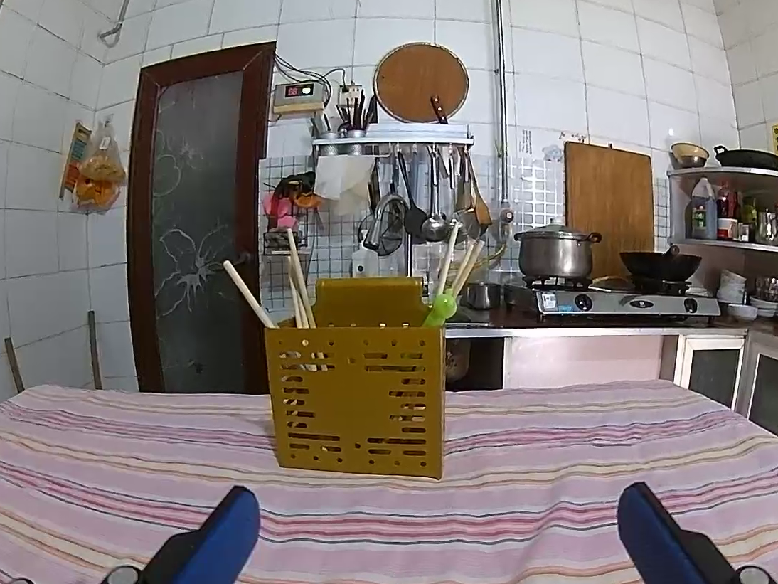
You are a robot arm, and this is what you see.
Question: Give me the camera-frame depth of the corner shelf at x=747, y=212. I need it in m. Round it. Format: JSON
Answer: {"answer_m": 1.5}

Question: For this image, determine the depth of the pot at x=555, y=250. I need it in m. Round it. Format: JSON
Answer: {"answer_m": 1.3}

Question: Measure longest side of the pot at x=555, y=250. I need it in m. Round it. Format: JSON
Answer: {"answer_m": 0.2}

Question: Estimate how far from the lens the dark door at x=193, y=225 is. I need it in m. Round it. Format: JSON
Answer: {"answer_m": 1.5}

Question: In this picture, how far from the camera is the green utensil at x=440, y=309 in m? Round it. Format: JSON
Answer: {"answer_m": 0.3}

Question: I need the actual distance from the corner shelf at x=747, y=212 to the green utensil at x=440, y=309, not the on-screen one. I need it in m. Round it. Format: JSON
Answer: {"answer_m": 1.9}

